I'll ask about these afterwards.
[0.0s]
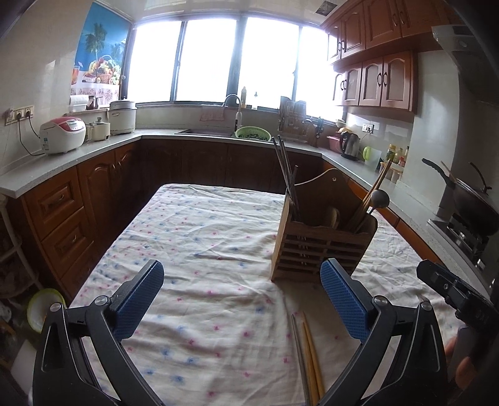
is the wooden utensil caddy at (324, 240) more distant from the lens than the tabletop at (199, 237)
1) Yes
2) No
2) No
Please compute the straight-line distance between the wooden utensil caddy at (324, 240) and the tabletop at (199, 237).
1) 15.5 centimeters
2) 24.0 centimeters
2) 24.0 centimeters
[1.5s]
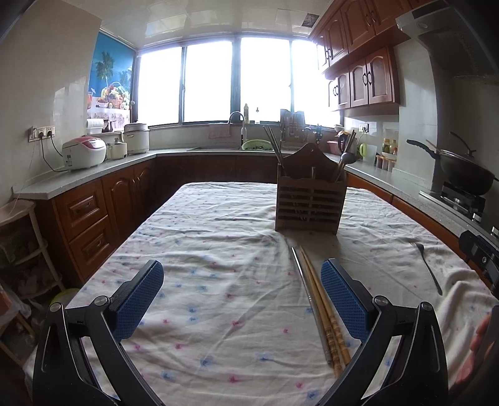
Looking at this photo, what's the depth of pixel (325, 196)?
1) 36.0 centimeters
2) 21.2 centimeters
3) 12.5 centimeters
1) 36.0 centimeters
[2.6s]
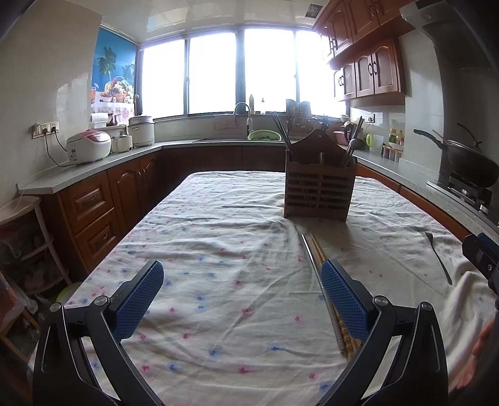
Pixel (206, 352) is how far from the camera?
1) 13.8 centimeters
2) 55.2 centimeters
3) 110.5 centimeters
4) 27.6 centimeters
1) 13.8 centimeters
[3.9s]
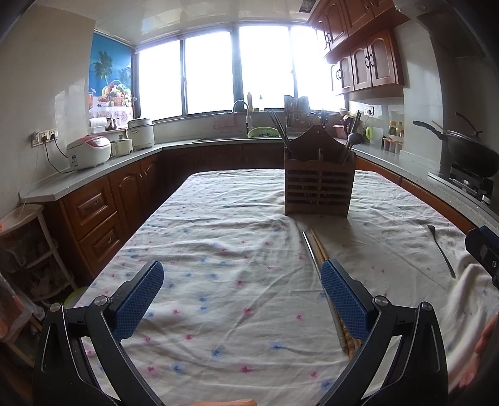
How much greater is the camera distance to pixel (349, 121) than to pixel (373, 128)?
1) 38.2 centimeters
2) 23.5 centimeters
2) 23.5 centimeters
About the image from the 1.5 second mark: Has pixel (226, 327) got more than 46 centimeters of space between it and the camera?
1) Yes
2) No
2) No
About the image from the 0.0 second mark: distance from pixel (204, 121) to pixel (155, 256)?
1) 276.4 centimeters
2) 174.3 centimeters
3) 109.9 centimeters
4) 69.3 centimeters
2) 174.3 centimeters
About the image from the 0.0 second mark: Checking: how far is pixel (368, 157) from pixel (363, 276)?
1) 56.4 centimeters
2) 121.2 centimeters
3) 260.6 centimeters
2) 121.2 centimeters
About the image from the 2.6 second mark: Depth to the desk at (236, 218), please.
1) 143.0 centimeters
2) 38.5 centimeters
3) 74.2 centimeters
2) 38.5 centimeters
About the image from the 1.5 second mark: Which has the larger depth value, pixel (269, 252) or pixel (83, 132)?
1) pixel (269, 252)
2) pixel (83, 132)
2) pixel (83, 132)
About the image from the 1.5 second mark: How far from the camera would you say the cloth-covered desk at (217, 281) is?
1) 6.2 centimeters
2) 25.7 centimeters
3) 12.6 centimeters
2) 25.7 centimeters
